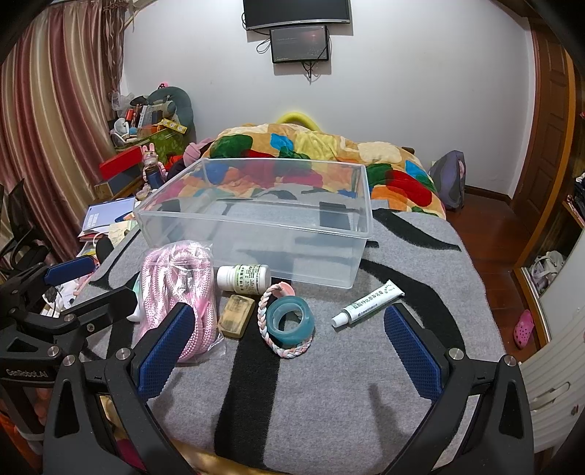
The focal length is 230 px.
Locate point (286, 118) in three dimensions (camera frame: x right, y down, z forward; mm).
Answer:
(-4, -946, 1543)

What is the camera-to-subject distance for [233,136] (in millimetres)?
759

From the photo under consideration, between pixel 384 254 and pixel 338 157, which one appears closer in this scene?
pixel 384 254

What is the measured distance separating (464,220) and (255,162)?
169.4 centimetres

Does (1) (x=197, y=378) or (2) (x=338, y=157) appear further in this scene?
(2) (x=338, y=157)

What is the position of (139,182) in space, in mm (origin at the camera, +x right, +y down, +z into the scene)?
(-878, -361, 1101)

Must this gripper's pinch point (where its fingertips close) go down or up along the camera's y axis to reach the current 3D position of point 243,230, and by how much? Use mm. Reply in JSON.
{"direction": "up", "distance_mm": 47}

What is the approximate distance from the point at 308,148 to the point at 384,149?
12.01 inches

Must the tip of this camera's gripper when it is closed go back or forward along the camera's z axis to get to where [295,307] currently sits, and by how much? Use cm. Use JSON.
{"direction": "forward", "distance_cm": 5.7}

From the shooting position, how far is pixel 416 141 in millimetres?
1453

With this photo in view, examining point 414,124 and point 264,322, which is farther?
point 414,124

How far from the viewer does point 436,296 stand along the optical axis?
0.634 ft

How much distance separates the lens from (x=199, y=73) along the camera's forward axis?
134.7 cm

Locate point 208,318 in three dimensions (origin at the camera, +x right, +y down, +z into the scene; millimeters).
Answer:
(-68, 65, 178)

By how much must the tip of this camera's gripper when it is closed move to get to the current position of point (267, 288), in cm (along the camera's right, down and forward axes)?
(-1.9, 0.6, 7.7)

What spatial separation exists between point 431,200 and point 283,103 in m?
1.384

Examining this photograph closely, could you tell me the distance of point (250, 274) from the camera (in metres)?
0.204

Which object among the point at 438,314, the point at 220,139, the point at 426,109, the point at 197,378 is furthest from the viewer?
the point at 426,109

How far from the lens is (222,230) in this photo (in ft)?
0.673

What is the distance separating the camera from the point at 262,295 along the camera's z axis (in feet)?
0.684

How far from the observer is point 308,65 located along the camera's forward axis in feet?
4.074

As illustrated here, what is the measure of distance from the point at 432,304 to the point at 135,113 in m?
2.216

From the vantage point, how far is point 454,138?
1.320m

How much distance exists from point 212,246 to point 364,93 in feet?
5.464

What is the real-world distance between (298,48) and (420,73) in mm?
901

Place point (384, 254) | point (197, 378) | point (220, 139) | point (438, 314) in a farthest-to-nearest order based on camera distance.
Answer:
point (220, 139), point (384, 254), point (438, 314), point (197, 378)

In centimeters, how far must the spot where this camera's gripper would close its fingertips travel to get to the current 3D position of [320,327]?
7.5
